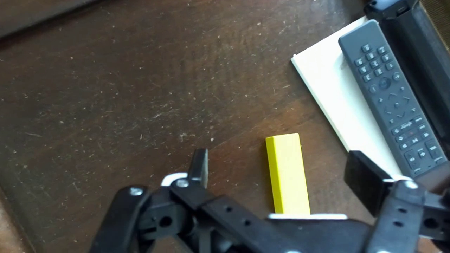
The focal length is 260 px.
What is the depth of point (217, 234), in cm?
9.4
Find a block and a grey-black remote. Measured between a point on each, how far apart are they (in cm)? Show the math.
Block: pixel (290, 157), depth ≈ 25.2 cm
Grey-black remote: pixel (393, 98), depth ≈ 27.3 cm
Offset in the image plane ≈ 13.0 cm
Depth offset = 27.3 - 25.2 = 2.1 cm
Total distance = sqrt(offset in the image plane^2 + depth offset^2) = sqrt(13.0^2 + 2.1^2) = 13.2 cm
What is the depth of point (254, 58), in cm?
28.4
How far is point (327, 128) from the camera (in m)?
0.29
